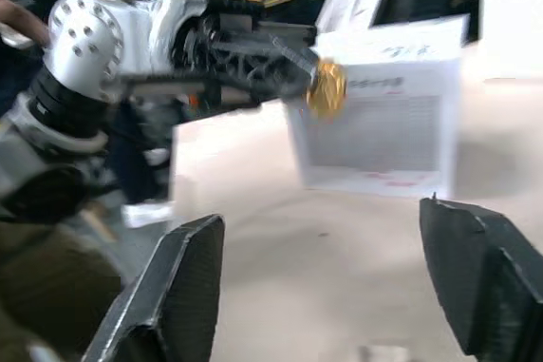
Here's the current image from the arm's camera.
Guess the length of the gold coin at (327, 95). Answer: 0.8 in.
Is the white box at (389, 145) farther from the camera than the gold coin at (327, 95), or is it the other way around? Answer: The white box.
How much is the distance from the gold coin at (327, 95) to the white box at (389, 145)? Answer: 8.7 in.
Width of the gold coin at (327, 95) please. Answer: 0.5 in.
